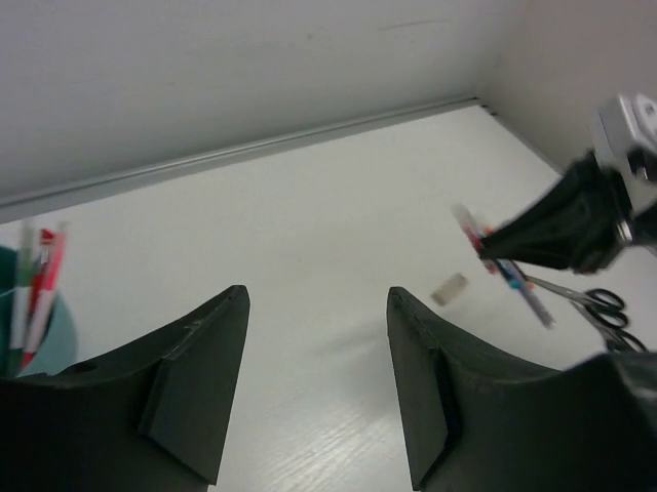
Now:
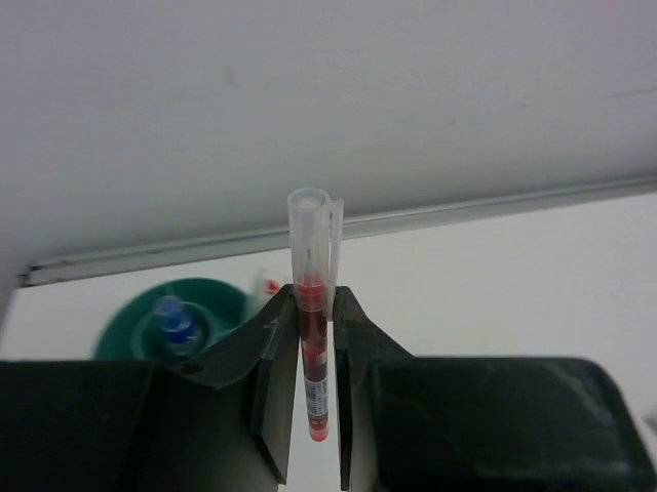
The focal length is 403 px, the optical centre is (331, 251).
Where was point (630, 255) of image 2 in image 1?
[414, 170]
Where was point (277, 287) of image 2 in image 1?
[54, 236]
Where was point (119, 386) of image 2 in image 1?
on the gripper
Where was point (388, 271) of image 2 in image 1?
[199, 212]
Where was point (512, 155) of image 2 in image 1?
[308, 88]
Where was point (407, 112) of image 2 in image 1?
[189, 43]
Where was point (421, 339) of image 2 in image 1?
[239, 271]
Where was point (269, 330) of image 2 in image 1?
on the gripper
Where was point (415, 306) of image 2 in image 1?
[230, 241]
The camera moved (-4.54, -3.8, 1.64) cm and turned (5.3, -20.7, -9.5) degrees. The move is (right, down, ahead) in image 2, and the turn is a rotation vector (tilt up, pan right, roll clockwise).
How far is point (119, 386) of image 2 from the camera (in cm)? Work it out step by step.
In image 1: it moves with the camera, so can't triangulate
Depth ≈ 3.4 cm
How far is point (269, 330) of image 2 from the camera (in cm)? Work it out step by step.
In image 1: it moves with the camera, so can't triangulate
Depth ≈ 9.9 cm
